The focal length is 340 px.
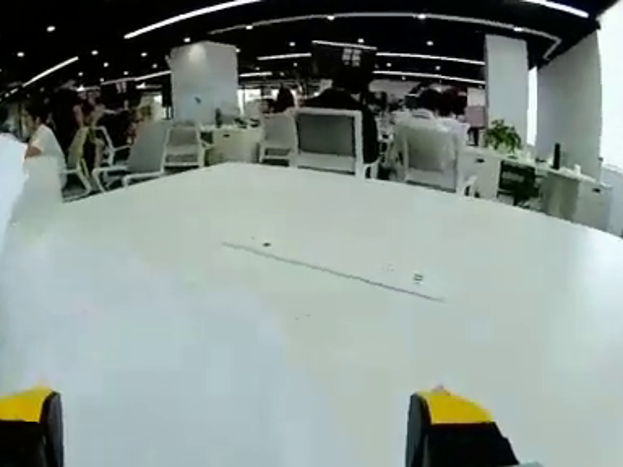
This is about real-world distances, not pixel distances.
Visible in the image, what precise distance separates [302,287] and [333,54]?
2820mm

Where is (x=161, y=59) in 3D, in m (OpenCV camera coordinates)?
(-2.340, -2.969, 4.762)

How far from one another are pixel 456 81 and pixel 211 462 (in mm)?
6476

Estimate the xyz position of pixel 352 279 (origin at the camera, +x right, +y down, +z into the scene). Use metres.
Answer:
(0.047, 0.050, 0.375)

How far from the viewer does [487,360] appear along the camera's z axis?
9.75 inches

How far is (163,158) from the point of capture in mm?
2104

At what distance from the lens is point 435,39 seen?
517.9 cm

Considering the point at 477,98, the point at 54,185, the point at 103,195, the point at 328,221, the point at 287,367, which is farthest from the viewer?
the point at 477,98

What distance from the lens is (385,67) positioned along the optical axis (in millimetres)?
5702

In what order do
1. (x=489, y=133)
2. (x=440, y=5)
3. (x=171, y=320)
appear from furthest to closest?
1. (x=440, y=5)
2. (x=489, y=133)
3. (x=171, y=320)

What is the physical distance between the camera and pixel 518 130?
456.0 cm

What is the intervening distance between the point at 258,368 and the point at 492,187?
292.2cm

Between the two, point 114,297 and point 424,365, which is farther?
point 114,297

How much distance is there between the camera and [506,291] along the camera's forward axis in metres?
0.365

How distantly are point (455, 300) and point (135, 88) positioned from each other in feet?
18.193

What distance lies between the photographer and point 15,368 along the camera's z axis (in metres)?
0.174

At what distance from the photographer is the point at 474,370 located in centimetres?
23.8

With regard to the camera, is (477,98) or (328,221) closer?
(328,221)

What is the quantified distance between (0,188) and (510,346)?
507mm

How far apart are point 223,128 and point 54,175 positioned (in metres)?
2.098

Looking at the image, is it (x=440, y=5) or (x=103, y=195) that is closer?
(x=103, y=195)

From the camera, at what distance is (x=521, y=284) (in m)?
0.383

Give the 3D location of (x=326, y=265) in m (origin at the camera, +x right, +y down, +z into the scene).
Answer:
(0.019, 0.037, 0.407)
